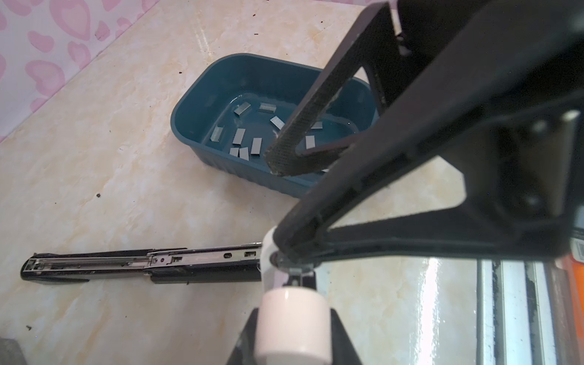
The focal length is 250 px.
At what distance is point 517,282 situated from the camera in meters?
0.25

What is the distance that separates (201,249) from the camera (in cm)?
26.8

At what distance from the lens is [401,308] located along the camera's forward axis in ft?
0.81

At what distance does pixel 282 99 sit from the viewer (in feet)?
1.27

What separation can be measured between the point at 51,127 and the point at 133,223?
0.853ft

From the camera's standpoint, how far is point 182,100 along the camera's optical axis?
323 millimetres

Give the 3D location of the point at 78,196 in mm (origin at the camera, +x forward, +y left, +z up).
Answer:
(344, 295, -17)

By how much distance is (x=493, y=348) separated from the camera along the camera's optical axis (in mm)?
227

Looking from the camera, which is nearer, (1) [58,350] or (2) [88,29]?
(1) [58,350]

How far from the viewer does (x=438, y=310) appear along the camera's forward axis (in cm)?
24.5

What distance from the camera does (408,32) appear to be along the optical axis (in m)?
0.10

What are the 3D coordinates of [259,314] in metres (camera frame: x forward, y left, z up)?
(0.079, 0.011, -0.039)

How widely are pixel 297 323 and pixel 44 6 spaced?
67.1 cm

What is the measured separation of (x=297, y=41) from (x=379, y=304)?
440mm

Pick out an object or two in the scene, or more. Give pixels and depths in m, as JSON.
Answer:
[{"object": "blue tray", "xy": [215, 82], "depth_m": 0.365}]

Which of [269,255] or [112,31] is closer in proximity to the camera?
[269,255]

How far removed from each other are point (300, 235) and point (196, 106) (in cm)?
32.2

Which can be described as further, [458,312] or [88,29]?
[88,29]
